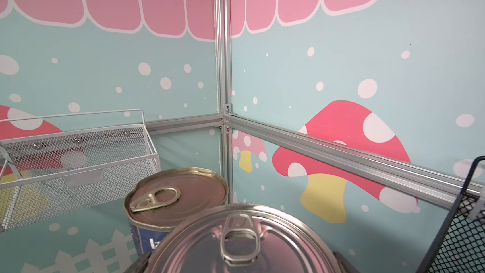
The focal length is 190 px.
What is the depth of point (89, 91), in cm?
42.4
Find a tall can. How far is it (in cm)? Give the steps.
Pixel: (171, 195)
Opposite edges: (130, 227), (212, 171)
Size in the image = √((212 − 130)² + (227 − 171)²) = 99 px
True size ≈ 7.3 cm
Depth = focal length × true size ÷ size in the image = 190 × 7.3 ÷ 99 = 14.0 cm
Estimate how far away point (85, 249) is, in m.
0.51
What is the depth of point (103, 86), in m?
0.44
